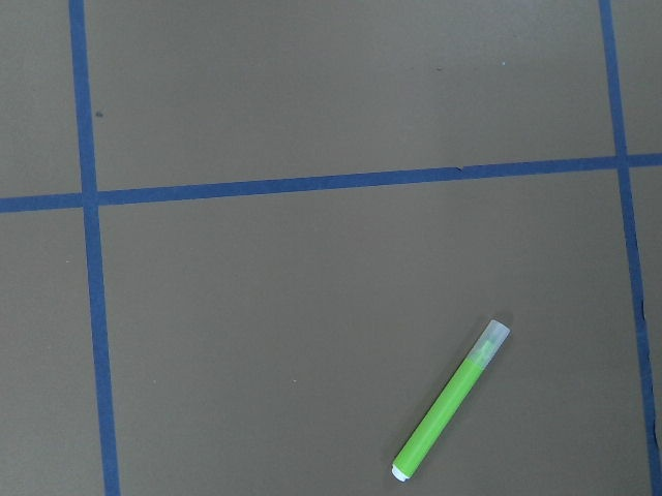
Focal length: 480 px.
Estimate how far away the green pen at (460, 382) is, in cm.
34.6
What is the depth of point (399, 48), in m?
0.364
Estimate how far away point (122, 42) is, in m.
0.342
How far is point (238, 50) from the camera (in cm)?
35.1
